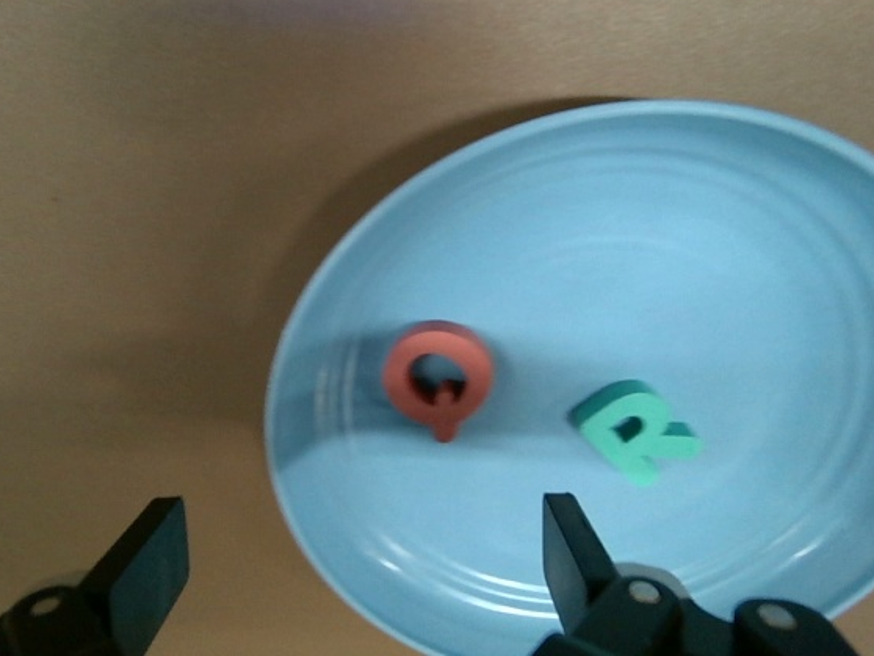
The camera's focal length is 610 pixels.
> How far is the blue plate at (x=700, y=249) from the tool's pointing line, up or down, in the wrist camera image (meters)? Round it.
0.07 metres up
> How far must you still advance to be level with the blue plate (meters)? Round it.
0.01 metres
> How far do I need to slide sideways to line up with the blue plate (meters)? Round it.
0.09 metres to the right
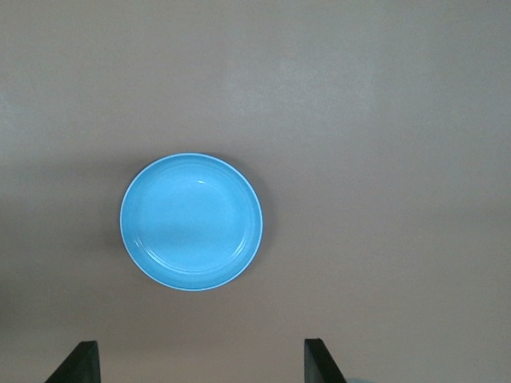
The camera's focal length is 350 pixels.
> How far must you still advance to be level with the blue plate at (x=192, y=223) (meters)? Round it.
0.34 metres
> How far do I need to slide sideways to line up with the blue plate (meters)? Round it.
0.03 metres to the left
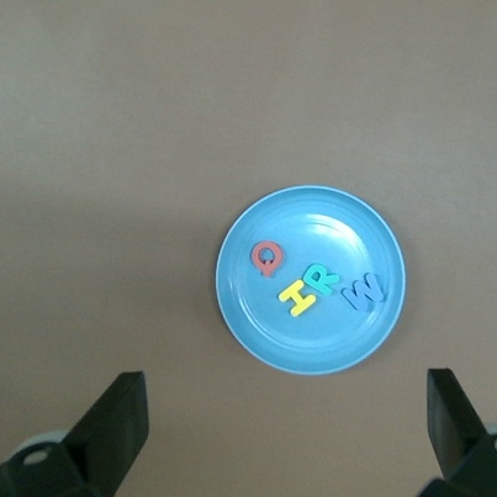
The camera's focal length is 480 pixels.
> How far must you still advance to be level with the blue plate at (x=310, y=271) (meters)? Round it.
0.34 metres
